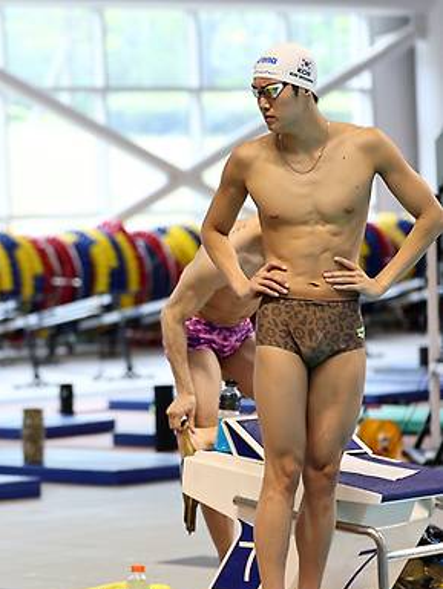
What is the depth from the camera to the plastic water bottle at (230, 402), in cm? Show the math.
Edge pixels: (230, 382), (230, 417)
Physical size across the line of sight ≈ 15.4 cm
Size in pixels = 417 - 382 = 35 px
Focal length ≈ 3830 px
Distance from the camera = focal length × physical size / size in pixels = 3830 × 15.4 / 35 = 1685.2 cm
